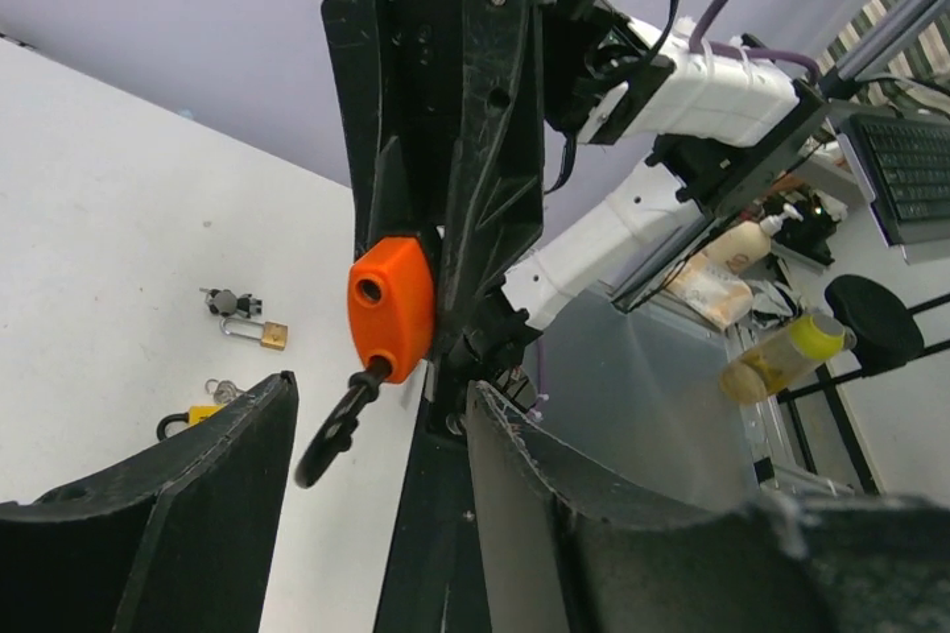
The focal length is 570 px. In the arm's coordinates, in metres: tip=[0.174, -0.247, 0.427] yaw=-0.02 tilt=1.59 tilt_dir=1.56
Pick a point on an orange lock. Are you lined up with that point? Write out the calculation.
Orange lock: pixel (391, 293)
Going straight down, the gripper lands at: (361, 415)
Offset right in the image ≈ 0.002 m
Offset up in the image ≈ 0.033 m
Image right, in the arm's axes = (cos(yaw), sin(yaw)) = (cos(-0.02), sin(-0.02)) = (1.000, -0.020)
Image up, in the arm's axes = (-sin(yaw), cos(yaw)) = (0.020, 1.000)
Move = offset right * image right + offset up * image up = 0.002 * (1.000, -0.020) + 0.033 * (0.020, 1.000) = (0.003, 0.033) m
Target = tip + move = (0.174, -0.247) + (0.003, 0.033) = (0.177, -0.214) m
Length of the move = sqrt(0.003^2 + 0.033^2) = 0.033 m
Lined up (within 0.02 m)? 0.033 >= 0.02, so no
